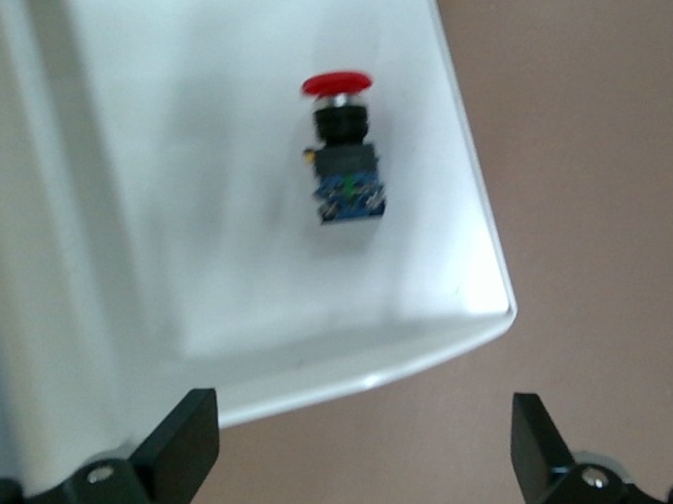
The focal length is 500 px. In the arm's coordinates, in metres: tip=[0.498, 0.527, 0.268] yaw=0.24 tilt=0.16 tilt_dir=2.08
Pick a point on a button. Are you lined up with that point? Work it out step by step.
Button: pixel (340, 148)
Spot straight below the gripper: (392, 329)
Error right in the picture ≈ -0.026 m
Error up in the picture ≈ 0.105 m
Picture right, in the arm's axes = (cos(yaw), sin(yaw)) = (cos(0.24), sin(0.24)) = (0.971, 0.238)
Picture up, in the arm's axes = (-sin(yaw), cos(yaw)) = (-0.238, 0.971)
Move = error right × picture right + error up × picture up = -0.026 × (0.971, 0.238) + 0.105 × (-0.238, 0.971) = (-0.050, 0.096) m
New position = tip + move = (0.498, 0.527) + (-0.050, 0.096) = (0.448, 0.623) m
Distance to move = √((-0.050)² + 0.096²) = 0.108 m
Lined up (within 0.02 m)? 0.108 ≥ 0.02, so no
